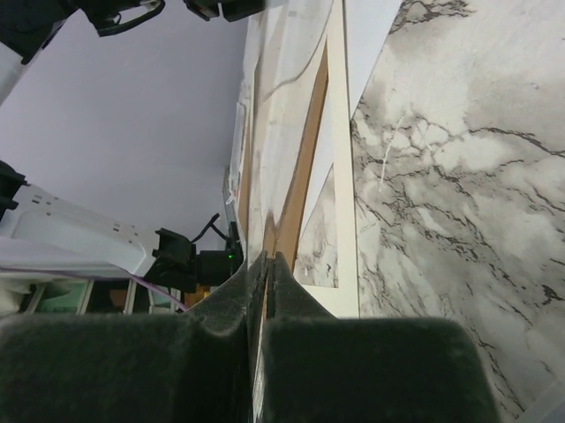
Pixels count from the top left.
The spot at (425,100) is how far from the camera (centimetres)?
Approx. 15.4 centimetres.
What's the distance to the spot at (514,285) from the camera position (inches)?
Approx. 4.4 inches.
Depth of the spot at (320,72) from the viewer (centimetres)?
Approx. 27.0 centimetres.
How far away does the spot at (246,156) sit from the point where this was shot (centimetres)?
Approx. 55.8 centimetres.
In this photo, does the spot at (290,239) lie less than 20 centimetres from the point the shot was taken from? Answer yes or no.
No.
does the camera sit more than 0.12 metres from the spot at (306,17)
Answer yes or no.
Yes.
